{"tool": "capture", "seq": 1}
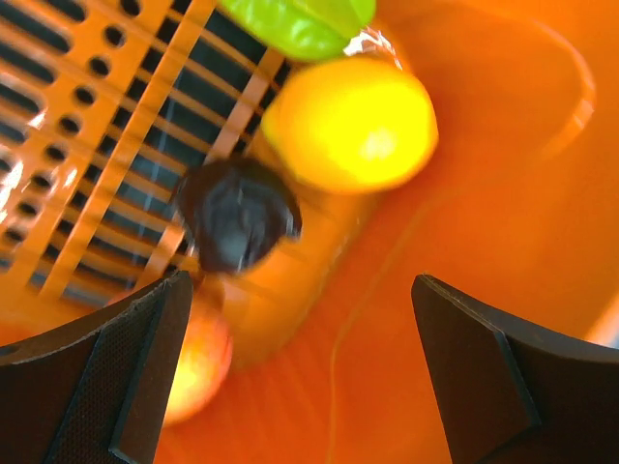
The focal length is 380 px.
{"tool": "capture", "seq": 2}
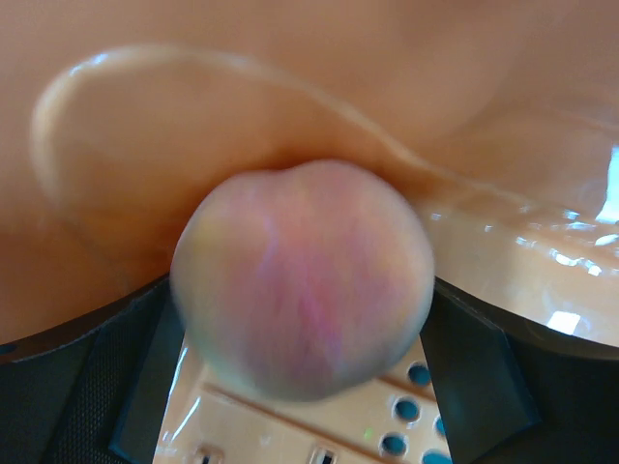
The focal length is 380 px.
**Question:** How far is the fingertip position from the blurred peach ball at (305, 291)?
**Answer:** ~4.1 cm

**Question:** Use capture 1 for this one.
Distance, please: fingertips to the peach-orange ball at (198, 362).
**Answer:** ~7.3 cm

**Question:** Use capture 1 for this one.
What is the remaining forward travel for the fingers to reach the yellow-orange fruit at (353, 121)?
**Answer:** ~6.0 cm

